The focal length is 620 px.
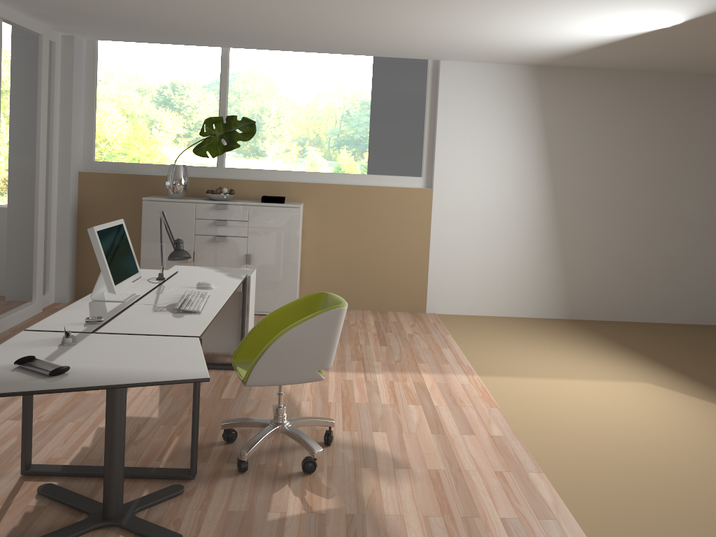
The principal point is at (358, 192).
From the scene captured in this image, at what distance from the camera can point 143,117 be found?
20.8 feet

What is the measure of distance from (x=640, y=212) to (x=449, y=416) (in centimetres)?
378

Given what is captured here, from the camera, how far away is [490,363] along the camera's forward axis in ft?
16.0

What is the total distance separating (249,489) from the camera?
9.36ft

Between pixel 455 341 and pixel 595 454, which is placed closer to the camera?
pixel 595 454

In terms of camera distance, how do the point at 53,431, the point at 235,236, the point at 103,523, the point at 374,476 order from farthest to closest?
the point at 235,236, the point at 53,431, the point at 374,476, the point at 103,523

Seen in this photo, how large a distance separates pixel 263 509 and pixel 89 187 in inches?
176

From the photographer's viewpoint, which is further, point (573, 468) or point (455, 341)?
point (455, 341)

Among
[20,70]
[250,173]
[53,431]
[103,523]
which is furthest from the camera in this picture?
[250,173]

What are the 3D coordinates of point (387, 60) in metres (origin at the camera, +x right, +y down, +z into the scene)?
(0.31, -1.37, 6.41)

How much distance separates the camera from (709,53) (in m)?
5.30

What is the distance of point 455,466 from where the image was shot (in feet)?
10.4

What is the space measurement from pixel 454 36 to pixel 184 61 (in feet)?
9.33

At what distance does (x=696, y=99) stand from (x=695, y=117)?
0.60 ft

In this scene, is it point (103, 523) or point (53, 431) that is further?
point (53, 431)

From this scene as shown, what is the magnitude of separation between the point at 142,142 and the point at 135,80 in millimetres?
646

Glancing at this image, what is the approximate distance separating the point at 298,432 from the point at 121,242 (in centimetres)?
150

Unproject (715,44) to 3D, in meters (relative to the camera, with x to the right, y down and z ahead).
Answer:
(2.87, -1.19, 4.93)

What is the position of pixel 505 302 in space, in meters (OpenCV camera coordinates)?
(1.56, 1.16, 6.47)

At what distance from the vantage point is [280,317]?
3356 mm

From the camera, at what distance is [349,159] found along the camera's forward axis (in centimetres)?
644

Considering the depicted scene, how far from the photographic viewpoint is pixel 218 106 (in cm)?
636

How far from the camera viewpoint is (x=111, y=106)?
6315 millimetres
